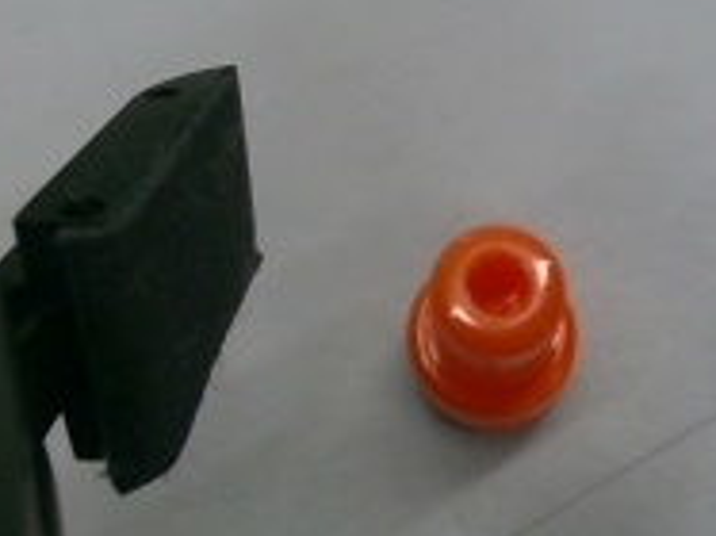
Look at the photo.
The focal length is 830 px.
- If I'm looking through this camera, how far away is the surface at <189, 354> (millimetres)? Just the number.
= 92
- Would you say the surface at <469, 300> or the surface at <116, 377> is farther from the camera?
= surface at <469, 300>
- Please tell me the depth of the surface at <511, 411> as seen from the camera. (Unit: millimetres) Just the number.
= 125
